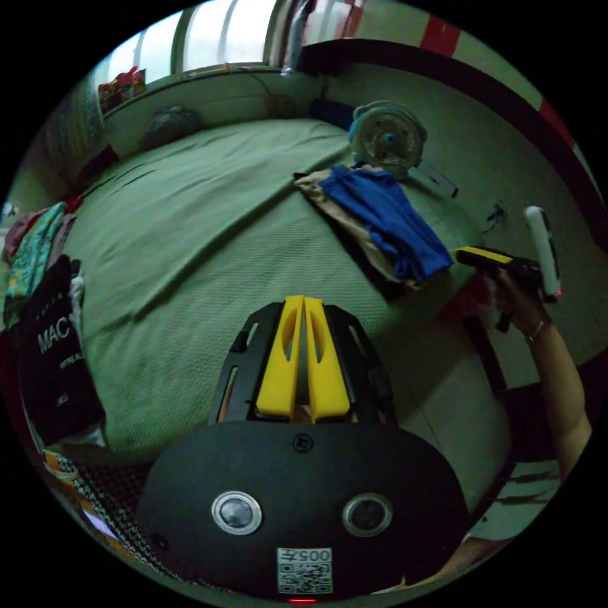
What's the camera's distance to pixel [405, 293] in centimetres?
=> Approx. 40.2cm.
What's the camera's distance to pixel [349, 177] in centimetres?
=> Approx. 42.8cm.
What's the camera's distance to pixel [261, 206] in centimetres?
=> Approx. 44.7cm.
What's the camera's distance to pixel [254, 297] in centimetres?
=> Approx. 36.3cm.
